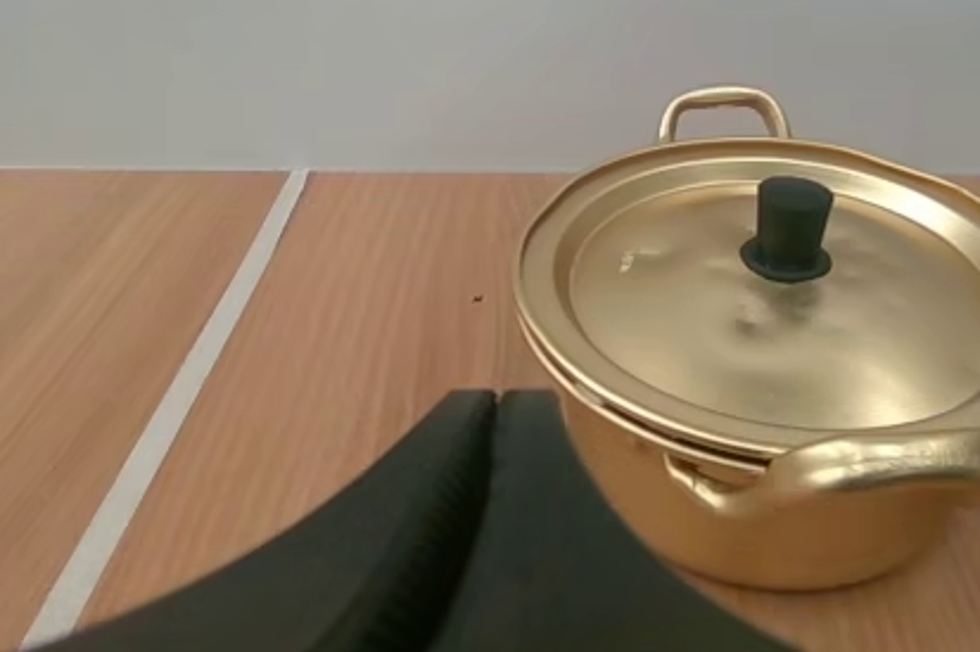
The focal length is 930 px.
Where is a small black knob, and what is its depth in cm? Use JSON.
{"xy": [786, 226], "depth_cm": 27.0}
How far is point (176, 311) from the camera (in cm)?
38.4
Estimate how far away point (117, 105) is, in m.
0.48
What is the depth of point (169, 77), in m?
0.47
